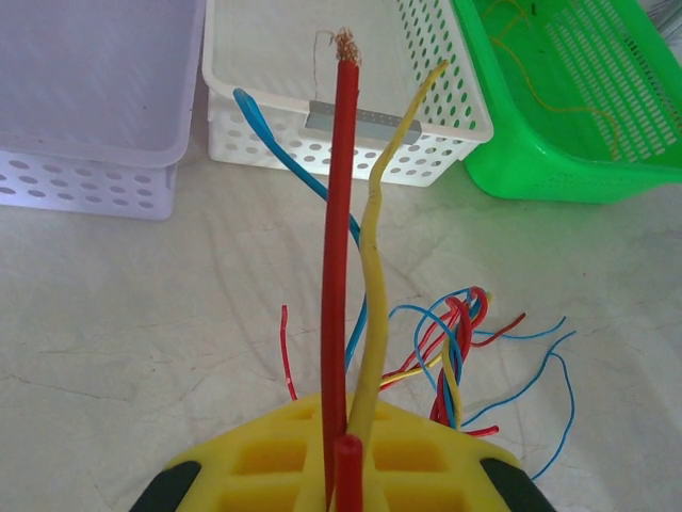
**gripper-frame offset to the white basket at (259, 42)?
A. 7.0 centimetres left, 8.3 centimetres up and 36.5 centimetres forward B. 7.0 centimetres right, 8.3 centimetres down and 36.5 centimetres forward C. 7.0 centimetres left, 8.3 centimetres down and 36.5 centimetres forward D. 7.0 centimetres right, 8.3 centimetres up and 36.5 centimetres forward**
A. 7.0 centimetres left, 8.3 centimetres up and 36.5 centimetres forward

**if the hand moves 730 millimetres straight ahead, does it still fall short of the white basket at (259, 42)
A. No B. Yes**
A. No

